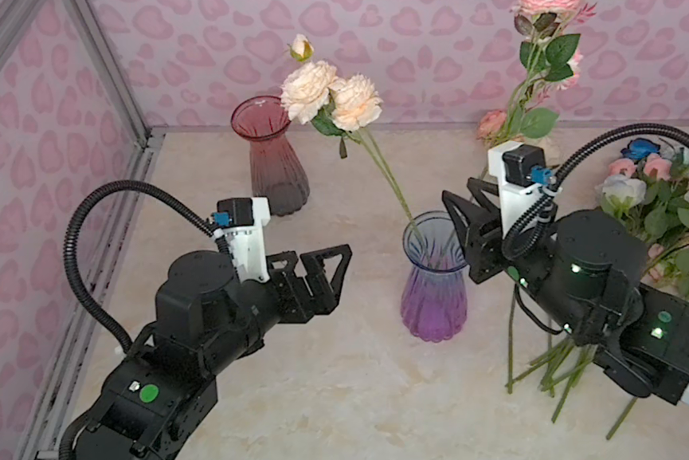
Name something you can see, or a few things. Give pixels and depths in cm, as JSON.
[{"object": "peach carnation flower stem", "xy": [340, 108], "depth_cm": 70.5}]
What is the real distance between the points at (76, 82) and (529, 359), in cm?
90.1
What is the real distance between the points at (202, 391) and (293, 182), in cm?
55.2
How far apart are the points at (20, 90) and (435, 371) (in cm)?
75.7
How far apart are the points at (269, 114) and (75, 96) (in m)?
0.363
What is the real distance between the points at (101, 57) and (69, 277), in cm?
72.0
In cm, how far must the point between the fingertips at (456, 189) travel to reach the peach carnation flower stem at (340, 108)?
16.9
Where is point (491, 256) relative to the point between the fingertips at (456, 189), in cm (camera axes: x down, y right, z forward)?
6.4, 2.6, -8.1
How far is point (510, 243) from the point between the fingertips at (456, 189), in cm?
13.9
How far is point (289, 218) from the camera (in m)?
1.087
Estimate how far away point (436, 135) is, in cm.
122.9
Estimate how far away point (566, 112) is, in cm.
125.9
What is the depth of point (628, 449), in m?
0.838
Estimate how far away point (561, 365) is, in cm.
90.3
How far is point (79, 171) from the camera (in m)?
1.068
